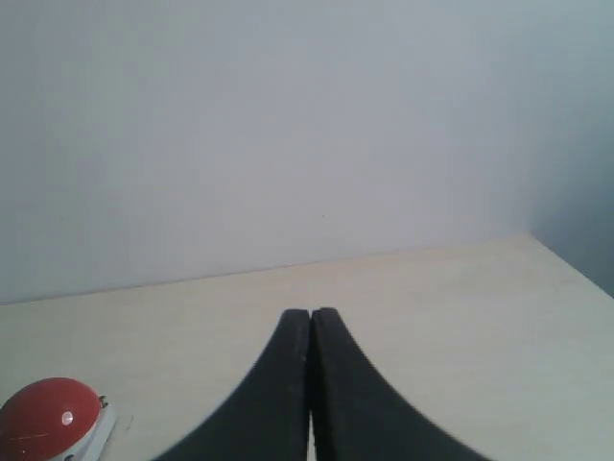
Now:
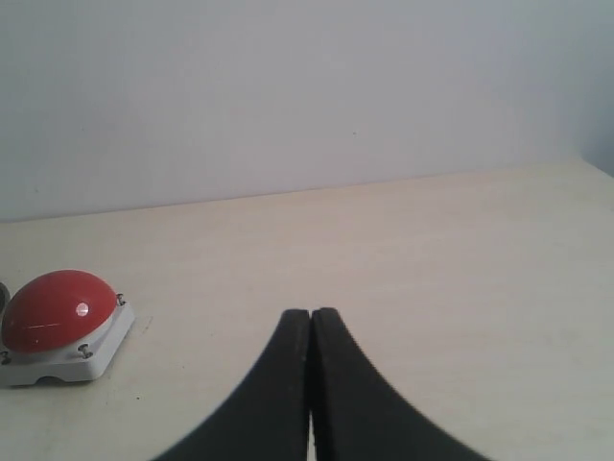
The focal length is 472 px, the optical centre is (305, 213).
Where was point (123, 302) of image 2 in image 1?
[105, 403]
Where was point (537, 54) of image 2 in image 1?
[486, 147]
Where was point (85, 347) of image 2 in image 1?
[71, 457]
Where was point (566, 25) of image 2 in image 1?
[510, 123]
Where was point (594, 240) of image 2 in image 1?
[540, 325]
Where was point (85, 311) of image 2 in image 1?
[70, 419]
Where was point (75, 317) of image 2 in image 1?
[61, 426]
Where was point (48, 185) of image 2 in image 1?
[27, 269]
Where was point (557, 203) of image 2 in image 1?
[509, 283]
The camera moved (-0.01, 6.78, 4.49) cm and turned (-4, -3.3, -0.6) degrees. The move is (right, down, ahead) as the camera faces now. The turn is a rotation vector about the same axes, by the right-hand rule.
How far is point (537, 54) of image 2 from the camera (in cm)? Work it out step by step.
In image 1: (486, 147)
Lens distortion: small
Corrected for the turn = (486, 147) rotated by (4, 3.3, 0.6) degrees = (521, 113)
Disparity in y = 113 − 54 = 59 px
Pixels from centre = 113 − 213 = -100 px
Depth = (focal length × move down − pixels from centre × move ahead) ÷ disparity = (472 × 6.78 − (-100) × 4.49) ÷ 59 = (3200.16 − (-449)) ÷ 59 = 3649.16 ÷ 59 = 61.9 cm
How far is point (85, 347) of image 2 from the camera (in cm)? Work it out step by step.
In image 1: (71, 457)
Lens distortion: small
Corrected for the turn = (71, 457) rotated by (4, 3.3, 0.6) degrees = (109, 409)
Disparity in y = 409 − 347 = 62 px
Pixels from centre = 409 − 213 = 196 px
Depth = (focal length × move down − pixels from centre × move ahead) ÷ disparity = (472 × 6.78 − 196 × 4.49) ÷ 62 = (3200.16 − 880.04) ÷ 62 = 2320.12 ÷ 62 = 37.4 cm
